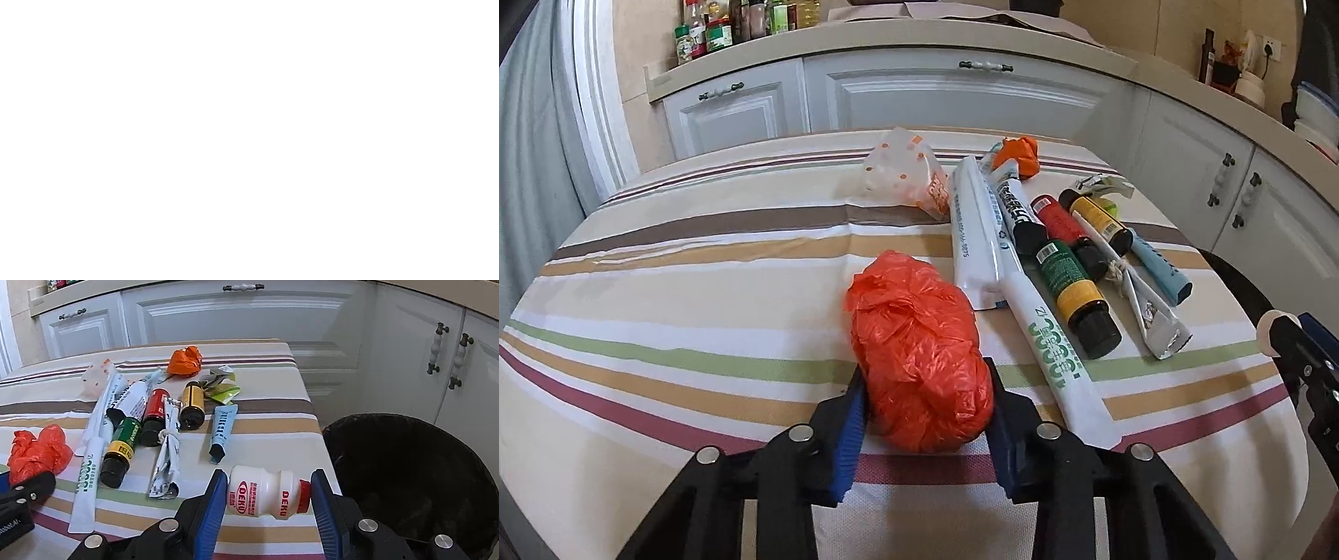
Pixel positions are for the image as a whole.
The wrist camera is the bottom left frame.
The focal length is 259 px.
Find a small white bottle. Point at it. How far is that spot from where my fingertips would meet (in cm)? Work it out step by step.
Where the fingertips would meet: pixel (272, 483), depth ≈ 12.9 cm
Small white bottle: pixel (266, 493), depth ≈ 11.2 cm
Ahead = object depth − fingertip depth = 11.2 − 12.9 = -1.7 cm
Right of the fingertips ≈ -0.3 cm
Down from the fingertips ≈ 0.0 cm
Distance = √(ahead² + right² + down²) = √((-1.7)² + (-0.3)² + 0.0²) = 1.7 cm
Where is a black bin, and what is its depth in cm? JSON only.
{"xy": [415, 478], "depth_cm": 37.1}
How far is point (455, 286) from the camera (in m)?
0.35
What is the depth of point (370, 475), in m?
0.40
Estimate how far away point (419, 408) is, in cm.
57.0
